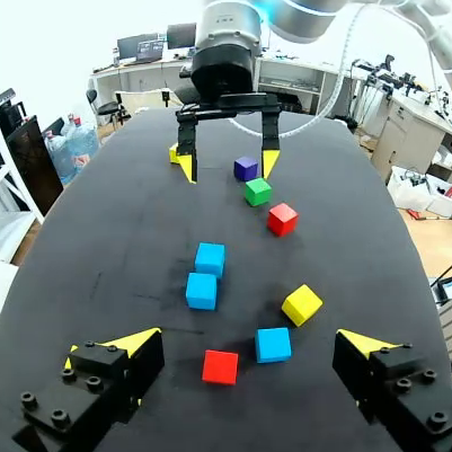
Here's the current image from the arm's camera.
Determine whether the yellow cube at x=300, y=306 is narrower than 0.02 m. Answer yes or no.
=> no
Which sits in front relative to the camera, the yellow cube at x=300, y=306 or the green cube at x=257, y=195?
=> The yellow cube, it seems.
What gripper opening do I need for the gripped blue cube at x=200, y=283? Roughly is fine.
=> I'd estimate 0.03 m.
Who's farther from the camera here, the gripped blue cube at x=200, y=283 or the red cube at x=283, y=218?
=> Farther: the red cube
